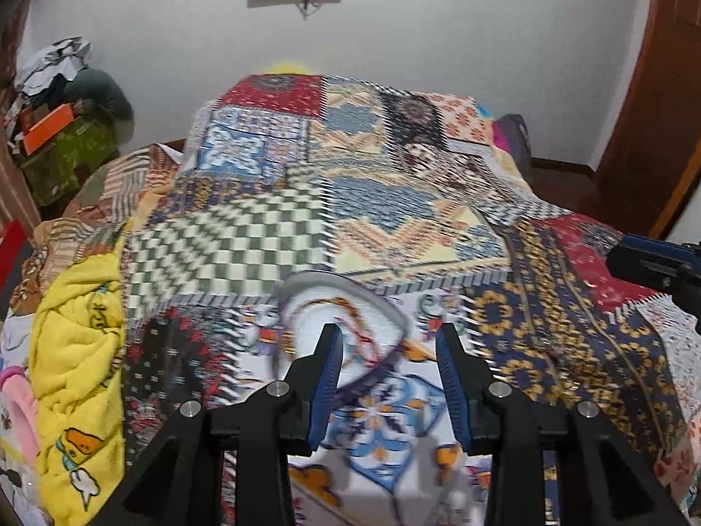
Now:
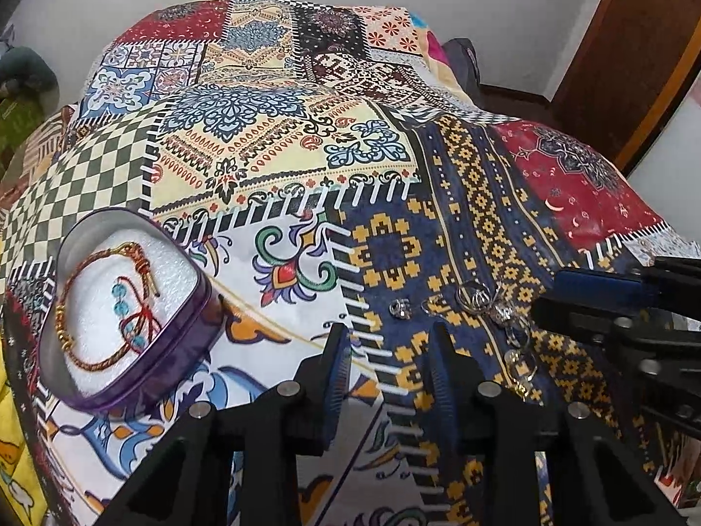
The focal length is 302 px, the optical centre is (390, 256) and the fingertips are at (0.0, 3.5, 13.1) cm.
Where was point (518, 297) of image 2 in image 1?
[566, 342]
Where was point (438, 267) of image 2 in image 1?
[521, 324]
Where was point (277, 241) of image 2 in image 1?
[431, 304]
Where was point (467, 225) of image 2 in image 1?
[536, 298]
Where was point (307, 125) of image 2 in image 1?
[440, 227]
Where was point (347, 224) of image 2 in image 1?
[471, 296]
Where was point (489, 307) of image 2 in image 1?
[549, 347]
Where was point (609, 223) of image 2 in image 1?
[626, 293]
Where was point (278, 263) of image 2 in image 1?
[432, 317]
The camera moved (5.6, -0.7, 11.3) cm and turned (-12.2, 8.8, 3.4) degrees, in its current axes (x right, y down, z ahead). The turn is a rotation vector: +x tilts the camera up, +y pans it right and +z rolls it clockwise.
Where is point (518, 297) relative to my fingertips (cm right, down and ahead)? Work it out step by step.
Match in image 1: (566, 342)
Lens distortion: too large to triangulate
Estimated depth ≈ 17.3 cm
Right of the camera ≈ 7.9 cm
Down from the camera ≈ 2.5 cm
From the fingertips = (right, down, depth) - fingertips = (7.9, 2.5, 17.3) - (0.0, 3.5, 13.1) = (7.9, -1.0, 4.2) cm
Between the fingers? no
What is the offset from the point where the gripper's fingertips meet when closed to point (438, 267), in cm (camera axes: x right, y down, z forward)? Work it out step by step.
Match in image 1: (521, 324)
Lens distortion: too large to triangulate
Estimated depth ≈ 17.6 cm
Right of the camera = (x - centre x) × depth / focal length = (438 - 390) × 17.6 / 302 = 2.8 cm
Down from the camera = (y - centre y) × depth / focal length = (267 - 256) × 17.6 / 302 = 0.6 cm
From the fingertips = (right, down, depth) - fingertips = (2.8, 0.6, 17.6) - (0.0, 3.5, 13.1) = (2.8, -2.9, 4.5) cm
Between the fingers? no
